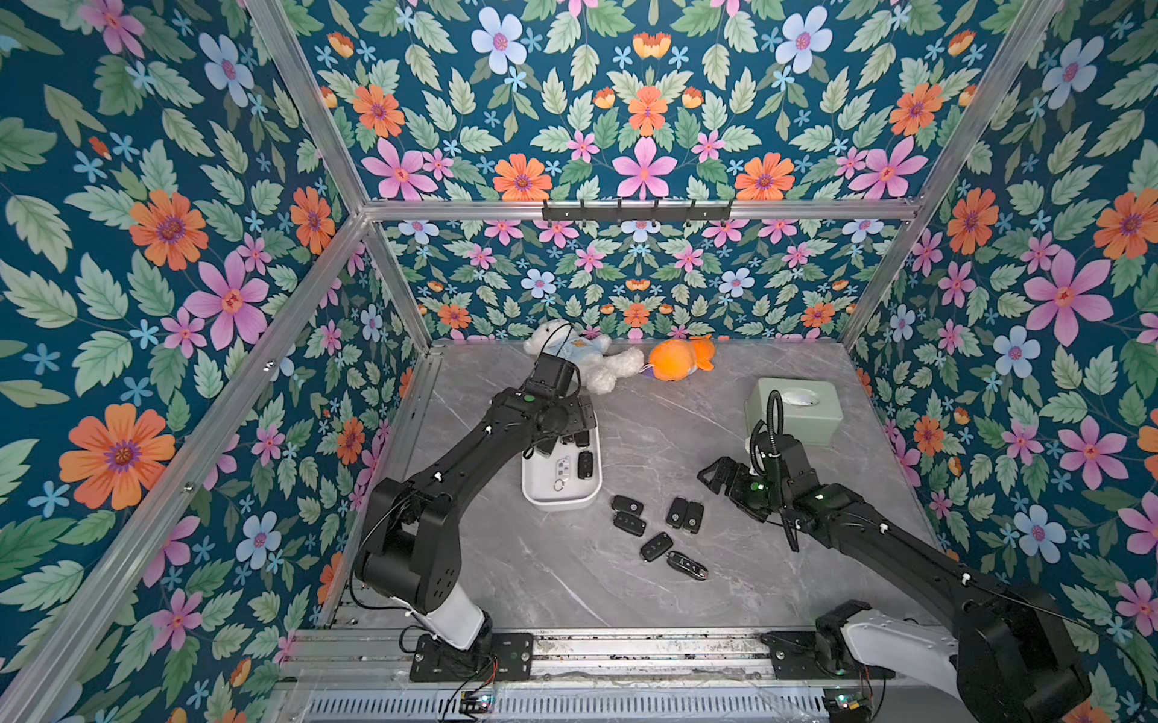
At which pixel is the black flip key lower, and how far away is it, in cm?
(660, 545), 86.0 cm
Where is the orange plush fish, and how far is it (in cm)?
(669, 359), 108.7 cm
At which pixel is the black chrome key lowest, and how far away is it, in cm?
(687, 566), 83.2 cm
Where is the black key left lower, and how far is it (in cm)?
(631, 523), 88.7 cm
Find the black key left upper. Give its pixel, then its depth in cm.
(619, 502), 92.1 cm
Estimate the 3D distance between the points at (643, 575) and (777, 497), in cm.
32.1
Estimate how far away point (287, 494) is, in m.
0.773
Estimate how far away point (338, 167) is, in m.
0.864
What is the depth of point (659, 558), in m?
0.856
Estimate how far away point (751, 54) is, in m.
0.736
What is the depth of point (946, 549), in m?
0.911
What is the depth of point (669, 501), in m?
0.930
